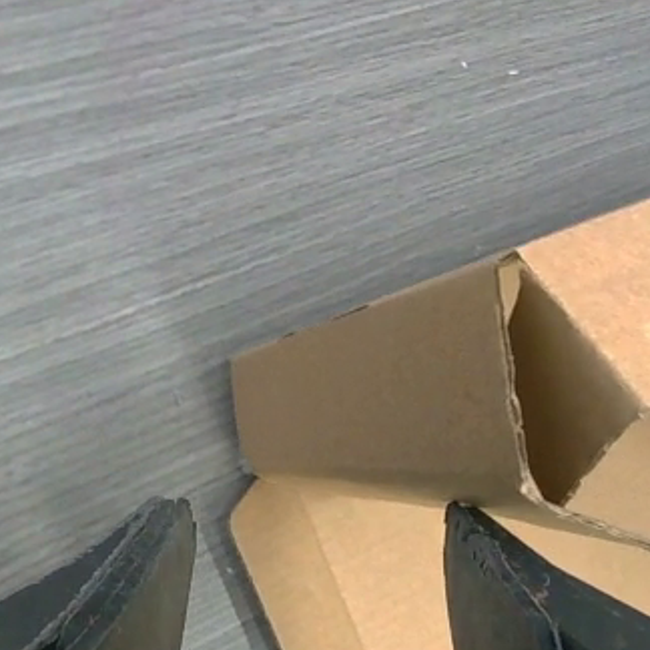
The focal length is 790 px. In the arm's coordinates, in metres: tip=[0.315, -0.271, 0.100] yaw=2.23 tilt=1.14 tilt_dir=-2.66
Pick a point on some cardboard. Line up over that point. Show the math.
Cardboard: pixel (602, 384)
Spot straight below the gripper: (217, 553)
Offset right in the picture ~ 0.020 m
Offset up in the picture ~ 0.014 m
Picture right, in the arm's axes = (cos(yaw), sin(yaw)) = (cos(2.23), sin(2.23)) = (-0.612, 0.790)
Picture up, in the arm's axes = (-sin(yaw), cos(yaw)) = (-0.790, -0.612)
Move = offset right * picture right + offset up * picture up = 0.020 * (-0.612, 0.790) + 0.014 * (-0.790, -0.612) = (-0.023, 0.007) m
New position = tip + move = (0.315, -0.271) + (-0.023, 0.007) = (0.292, -0.264) m
Distance to move = sqrt((-0.023)**2 + 0.007**2) = 0.024 m
Lined up before the move (within 0.02 m)? 0.024 >= 0.02, so no
